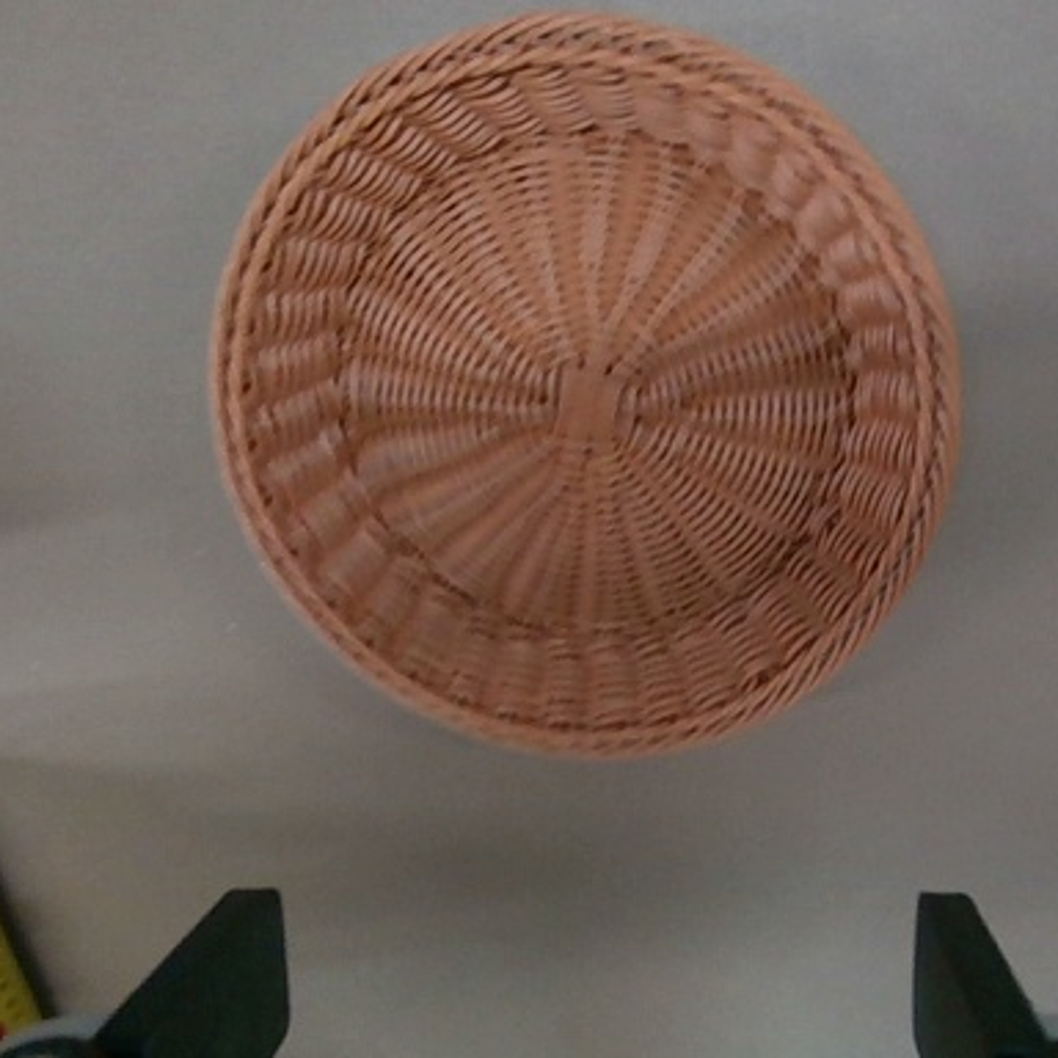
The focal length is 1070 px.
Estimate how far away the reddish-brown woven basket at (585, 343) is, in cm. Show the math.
Real size ≈ 28.7 cm
Opposite edges: (320, 117), (852, 648)
Apparent size = √((852 - 320)² + (648 - 117)²) = 752 px
Depth = focal length · real size / apparent size = 1070 · 28.7 / 752 = 40.8 cm
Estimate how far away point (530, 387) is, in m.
0.458
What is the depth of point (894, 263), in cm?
39.0
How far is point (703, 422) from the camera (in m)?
0.460
